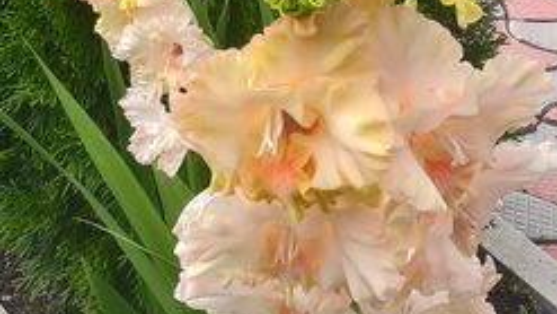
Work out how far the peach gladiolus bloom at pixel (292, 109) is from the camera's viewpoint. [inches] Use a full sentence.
Relative to the camera, the peach gladiolus bloom at pixel (292, 109) sits at a depth of 45.5 in.
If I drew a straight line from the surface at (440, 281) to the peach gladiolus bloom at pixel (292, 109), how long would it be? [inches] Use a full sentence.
The distance of the surface at (440, 281) from the peach gladiolus bloom at pixel (292, 109) is about 5.0 in.
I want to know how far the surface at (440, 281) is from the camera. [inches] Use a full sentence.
The surface at (440, 281) is at a depth of 47.6 in.
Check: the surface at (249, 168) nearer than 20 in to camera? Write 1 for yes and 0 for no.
0
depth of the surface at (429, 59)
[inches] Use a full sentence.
In camera coordinates, the surface at (429, 59) has a depth of 46.2 in.
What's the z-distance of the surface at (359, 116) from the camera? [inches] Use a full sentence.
The surface at (359, 116) sits 44.9 in from the camera.
